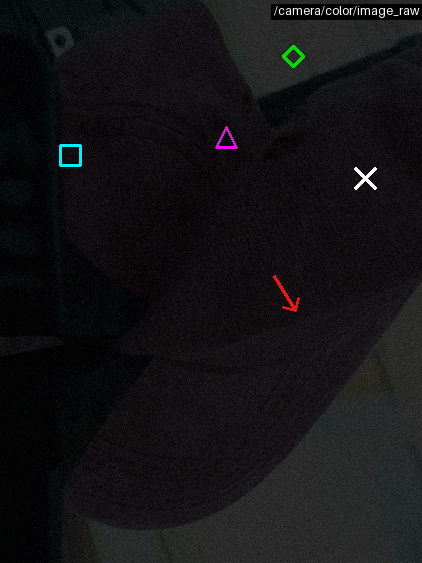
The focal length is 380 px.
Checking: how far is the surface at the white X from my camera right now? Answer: 8.3 cm
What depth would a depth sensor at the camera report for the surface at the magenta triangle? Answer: 12.5 cm
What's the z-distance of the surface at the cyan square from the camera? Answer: 12.0 cm
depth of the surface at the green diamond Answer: 32.8 cm
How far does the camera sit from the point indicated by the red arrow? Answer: 8.6 cm
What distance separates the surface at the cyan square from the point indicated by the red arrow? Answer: 8.5 cm
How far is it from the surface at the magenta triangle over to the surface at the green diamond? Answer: 25.5 cm
